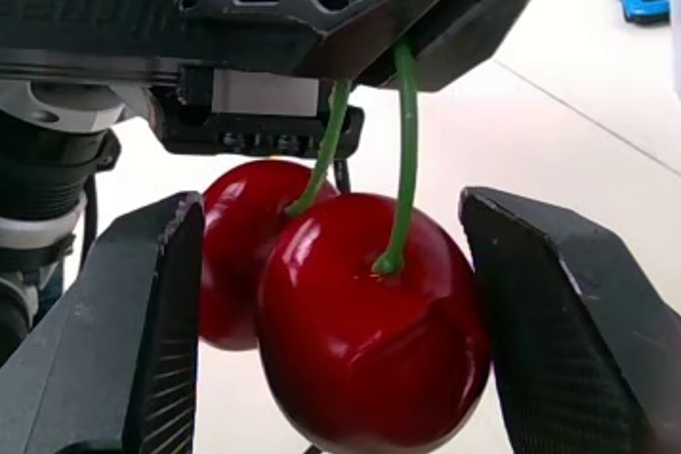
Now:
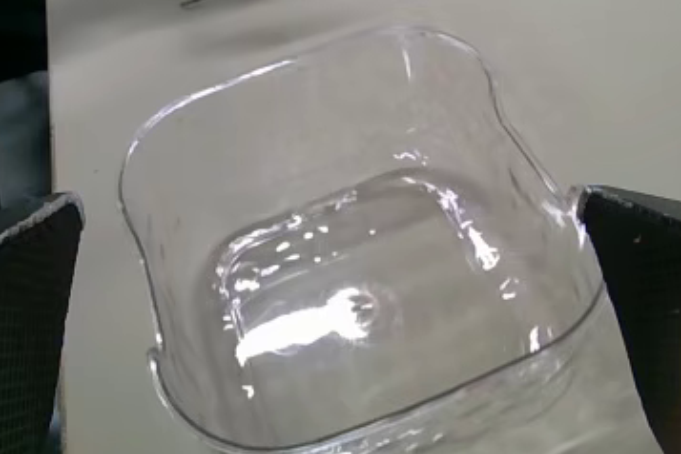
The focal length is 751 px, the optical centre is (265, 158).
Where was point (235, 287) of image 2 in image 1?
out of view
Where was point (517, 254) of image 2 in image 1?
out of view
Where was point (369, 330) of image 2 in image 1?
out of view
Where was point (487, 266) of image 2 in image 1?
out of view
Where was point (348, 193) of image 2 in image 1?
out of view
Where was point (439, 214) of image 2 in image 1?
out of view
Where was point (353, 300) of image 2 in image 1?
out of view
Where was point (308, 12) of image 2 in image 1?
hidden
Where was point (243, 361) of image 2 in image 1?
out of view
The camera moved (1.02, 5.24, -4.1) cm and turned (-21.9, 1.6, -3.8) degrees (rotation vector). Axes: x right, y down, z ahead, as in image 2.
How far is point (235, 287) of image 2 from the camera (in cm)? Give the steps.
Match in image 1: out of view, so can't triangulate
Estimated depth ≈ 32.8 cm
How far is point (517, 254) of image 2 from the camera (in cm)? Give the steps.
Match in image 1: out of view, so can't triangulate
Estimated depth ≈ 29.9 cm
